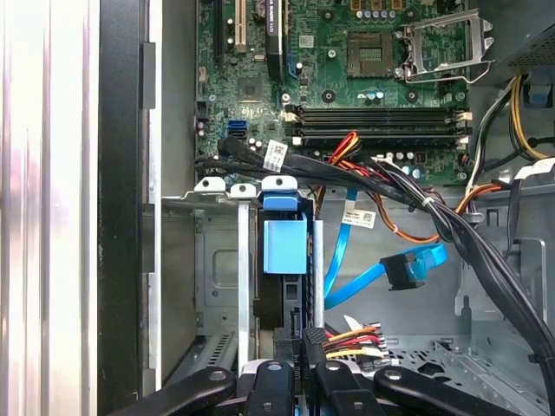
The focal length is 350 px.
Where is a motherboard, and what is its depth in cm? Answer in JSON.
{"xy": [297, 73], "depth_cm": 31.0}
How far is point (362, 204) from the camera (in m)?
0.315
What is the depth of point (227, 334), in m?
0.309
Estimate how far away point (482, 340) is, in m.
0.292
